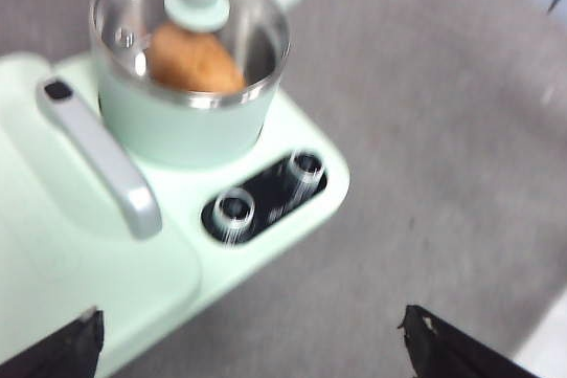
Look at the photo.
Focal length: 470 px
[request] In this image, is the orange-brown potato at (191, 59) less than 6 inches from the tips of the fingers? Write 1 for yes and 0 for no.
[reply] 0
